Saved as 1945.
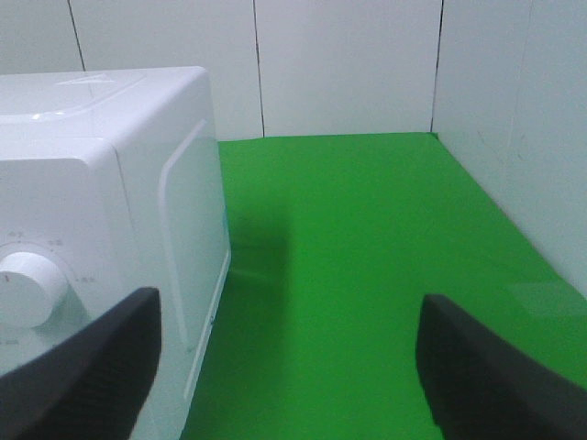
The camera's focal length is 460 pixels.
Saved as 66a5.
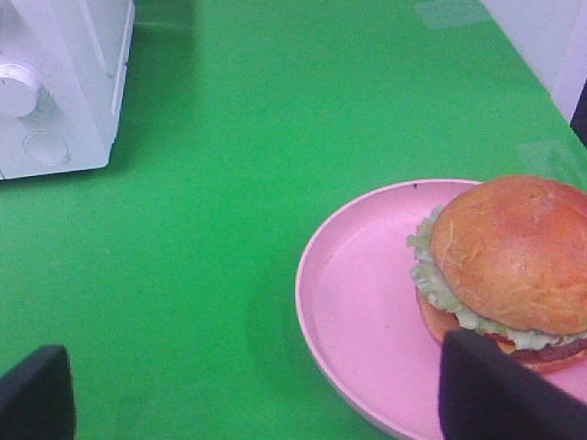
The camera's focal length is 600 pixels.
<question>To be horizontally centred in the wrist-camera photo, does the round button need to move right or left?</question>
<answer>Right.</answer>
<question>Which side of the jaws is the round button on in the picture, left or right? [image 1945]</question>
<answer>Left.</answer>
